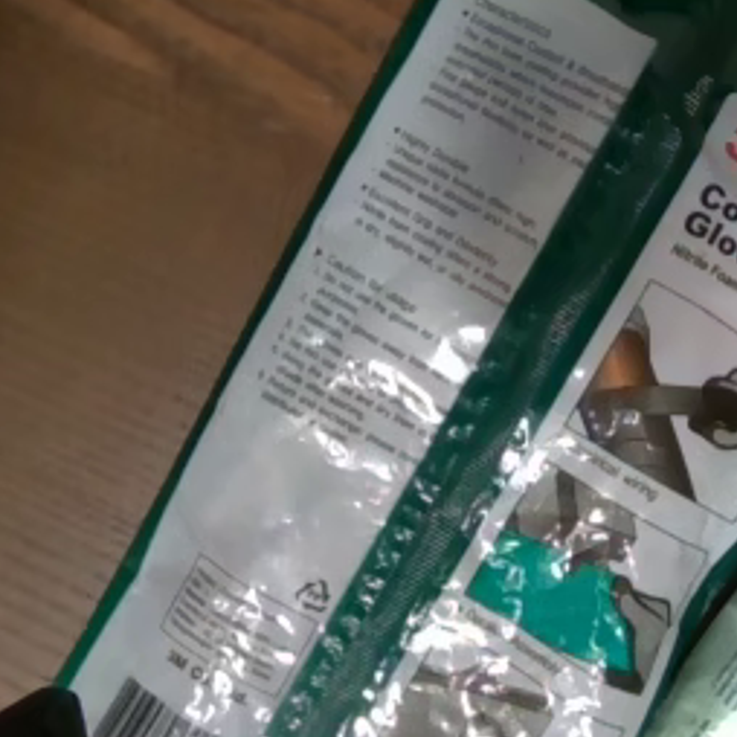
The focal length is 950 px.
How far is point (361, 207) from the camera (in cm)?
22.1
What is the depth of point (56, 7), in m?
0.229
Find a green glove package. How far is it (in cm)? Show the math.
Position in the image: (680, 146)
Edges: (264, 299), (722, 585)
Size in pixels = √((722 - 264)² + (585 - 299)²) = 540 px
Real size ≈ 12.8 cm
Depth = focal length · real size / size in pixels = 950 · 12.8 / 540 = 22.5 cm
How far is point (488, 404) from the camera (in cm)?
21.9
